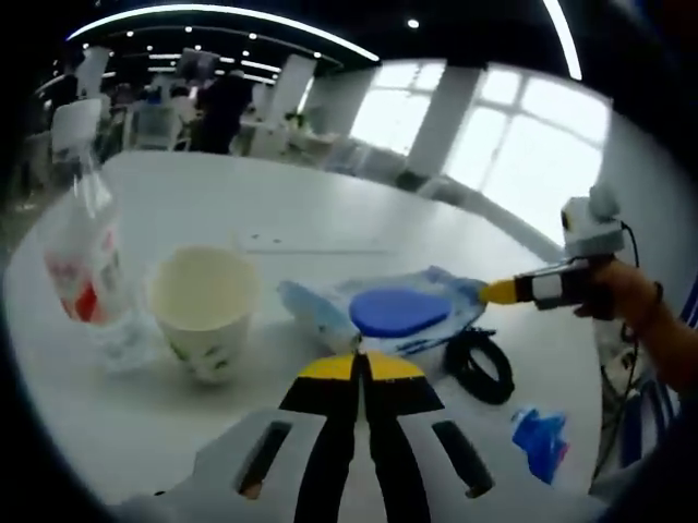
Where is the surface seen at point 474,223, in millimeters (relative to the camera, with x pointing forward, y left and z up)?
(1235, -685, 186)

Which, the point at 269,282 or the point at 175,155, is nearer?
the point at 269,282

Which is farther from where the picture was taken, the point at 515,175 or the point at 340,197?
the point at 515,175

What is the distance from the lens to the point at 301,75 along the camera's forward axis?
4014 mm

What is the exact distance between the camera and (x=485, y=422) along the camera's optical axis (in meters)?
0.16

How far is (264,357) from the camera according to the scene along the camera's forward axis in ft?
0.54

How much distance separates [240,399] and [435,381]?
18.1cm

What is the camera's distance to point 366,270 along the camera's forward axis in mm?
345

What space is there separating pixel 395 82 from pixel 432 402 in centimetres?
434.8

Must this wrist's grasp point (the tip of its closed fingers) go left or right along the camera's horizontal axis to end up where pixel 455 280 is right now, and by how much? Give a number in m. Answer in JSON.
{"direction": "right", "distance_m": 0.115}

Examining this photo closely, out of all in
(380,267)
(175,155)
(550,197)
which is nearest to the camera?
(380,267)

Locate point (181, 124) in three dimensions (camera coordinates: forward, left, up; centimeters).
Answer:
(139.6, 161.6, 119.7)

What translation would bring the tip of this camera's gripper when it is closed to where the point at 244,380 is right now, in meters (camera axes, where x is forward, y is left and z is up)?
(0.016, 0.082, -0.043)

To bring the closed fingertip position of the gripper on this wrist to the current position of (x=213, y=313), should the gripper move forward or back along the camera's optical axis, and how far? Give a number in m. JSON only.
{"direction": "back", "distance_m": 0.025}

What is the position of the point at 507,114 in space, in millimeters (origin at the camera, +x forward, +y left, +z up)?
(1825, -1663, 1566)

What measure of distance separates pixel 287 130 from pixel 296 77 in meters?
2.85

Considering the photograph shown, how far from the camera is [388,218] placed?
632 mm

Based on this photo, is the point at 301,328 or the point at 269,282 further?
the point at 269,282

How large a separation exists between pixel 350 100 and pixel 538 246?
14.122 ft

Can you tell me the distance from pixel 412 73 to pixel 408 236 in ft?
12.34

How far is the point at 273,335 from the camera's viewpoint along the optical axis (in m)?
0.19

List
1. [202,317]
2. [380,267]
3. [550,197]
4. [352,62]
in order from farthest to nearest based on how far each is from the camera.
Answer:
1. [352,62]
2. [550,197]
3. [380,267]
4. [202,317]

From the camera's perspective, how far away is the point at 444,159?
2.52 meters

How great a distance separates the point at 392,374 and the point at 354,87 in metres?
5.23

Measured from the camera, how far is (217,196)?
37.9cm

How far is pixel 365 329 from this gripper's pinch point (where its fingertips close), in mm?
35

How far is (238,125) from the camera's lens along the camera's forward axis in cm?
189.6
